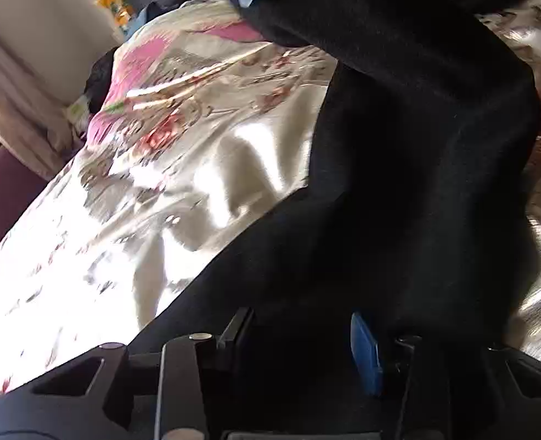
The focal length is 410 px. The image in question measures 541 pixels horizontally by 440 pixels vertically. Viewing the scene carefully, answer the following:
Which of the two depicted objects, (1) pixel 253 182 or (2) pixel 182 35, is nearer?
(1) pixel 253 182

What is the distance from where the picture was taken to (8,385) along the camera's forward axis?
1.137ft

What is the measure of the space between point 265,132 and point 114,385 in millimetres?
308

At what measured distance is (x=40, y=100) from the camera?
1.873m

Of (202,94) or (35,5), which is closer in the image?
(202,94)

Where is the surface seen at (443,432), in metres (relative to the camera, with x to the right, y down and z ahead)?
(0.029, 0.036, 0.058)

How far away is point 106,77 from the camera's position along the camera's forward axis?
4.850 feet

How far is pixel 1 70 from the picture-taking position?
1.712 metres

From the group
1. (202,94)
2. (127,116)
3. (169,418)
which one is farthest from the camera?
(127,116)

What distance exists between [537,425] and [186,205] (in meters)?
0.346

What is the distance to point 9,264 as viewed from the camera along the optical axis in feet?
2.452

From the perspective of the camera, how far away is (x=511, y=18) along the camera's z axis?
0.245 meters

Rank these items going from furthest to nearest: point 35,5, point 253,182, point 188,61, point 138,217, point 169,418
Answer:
point 35,5
point 188,61
point 138,217
point 253,182
point 169,418

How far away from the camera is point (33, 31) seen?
1822mm

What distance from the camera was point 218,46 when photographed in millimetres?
639

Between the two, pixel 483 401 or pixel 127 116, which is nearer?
pixel 483 401

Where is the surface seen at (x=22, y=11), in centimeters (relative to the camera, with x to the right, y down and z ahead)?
(-140.3, -114.5, 175.7)

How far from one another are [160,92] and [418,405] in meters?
0.743

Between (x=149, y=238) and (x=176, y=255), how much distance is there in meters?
0.075

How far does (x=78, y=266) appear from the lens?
0.457m

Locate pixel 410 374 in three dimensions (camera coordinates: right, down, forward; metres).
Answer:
(0.030, 0.033, 0.080)

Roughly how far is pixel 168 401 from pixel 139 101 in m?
0.806

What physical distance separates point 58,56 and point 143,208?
79.44 inches
